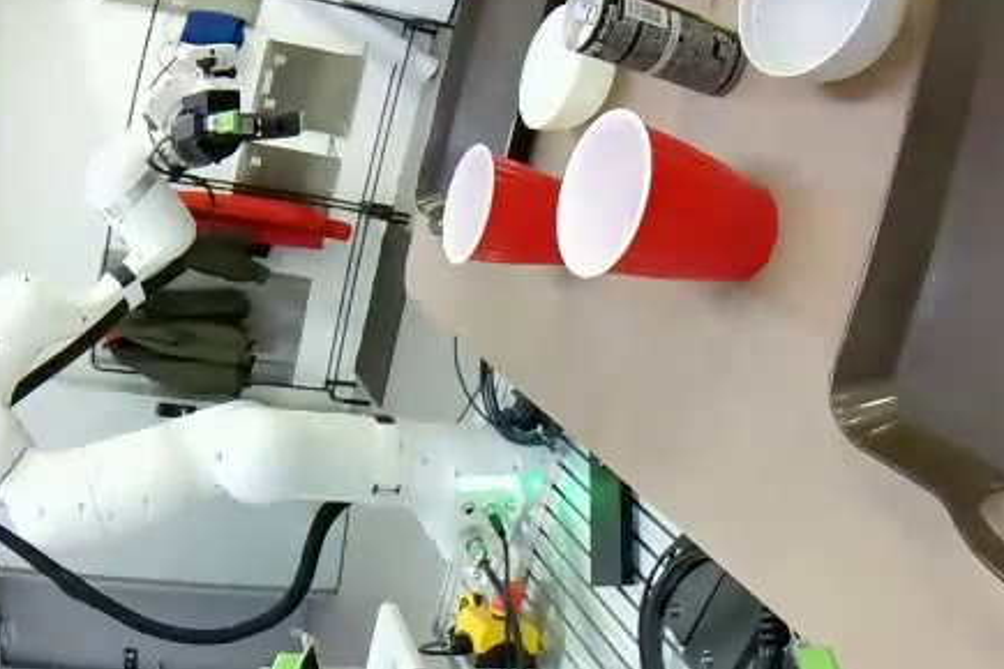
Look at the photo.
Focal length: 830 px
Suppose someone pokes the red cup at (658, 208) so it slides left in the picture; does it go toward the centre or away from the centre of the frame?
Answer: toward the centre
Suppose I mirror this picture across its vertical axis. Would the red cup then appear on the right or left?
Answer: left
